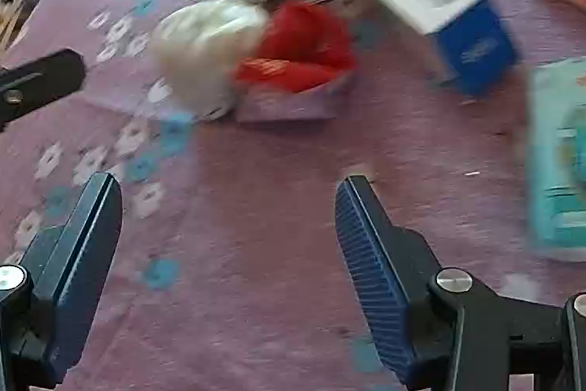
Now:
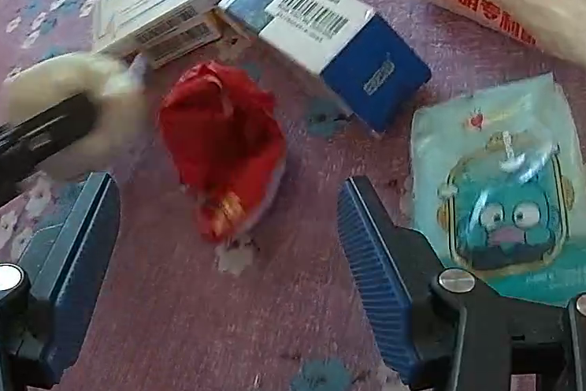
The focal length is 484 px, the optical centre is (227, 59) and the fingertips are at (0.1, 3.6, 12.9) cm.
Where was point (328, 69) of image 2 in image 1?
[441, 33]
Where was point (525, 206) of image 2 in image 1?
out of view
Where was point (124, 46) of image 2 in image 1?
out of view
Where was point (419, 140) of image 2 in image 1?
[538, 91]
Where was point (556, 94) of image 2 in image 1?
out of view
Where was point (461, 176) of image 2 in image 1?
[575, 122]
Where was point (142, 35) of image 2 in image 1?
out of view
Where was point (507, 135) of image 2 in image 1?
out of view
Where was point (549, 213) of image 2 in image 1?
out of view
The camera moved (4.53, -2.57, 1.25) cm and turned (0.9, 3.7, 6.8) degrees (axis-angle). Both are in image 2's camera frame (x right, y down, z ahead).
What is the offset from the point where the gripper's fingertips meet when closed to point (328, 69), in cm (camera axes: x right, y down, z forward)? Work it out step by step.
Same point in image 1: (441, 33)
Lens distortion: too large to triangulate
Depth ≈ 17.1 cm
Right of the camera = (x - centre x) × depth / focal length = (328 - 227) × 17.1 / 484 = 3.6 cm
Down from the camera = (y - centre y) × depth / focal length = (69 - 59) × 17.1 / 484 = 0.4 cm
From the fingertips = (right, down, depth) - fingertips = (3.6, 0.4, 17.1) - (0.1, 3.6, 12.9) = (3.5, -3.2, 4.2) cm
Between the fingers? no
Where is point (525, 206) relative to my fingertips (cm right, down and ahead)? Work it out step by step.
Same point in image 1: out of view, so can't triangulate
Depth ≈ 11.7 cm
Right of the camera ≈ 8.7 cm
Down from the camera ≈ 4.3 cm
From the fingertips = (right, down, depth) - fingertips = (8.7, 4.3, 11.7) - (0.1, 3.6, 12.9) = (8.6, 0.7, -1.2) cm
Between the fingers? no
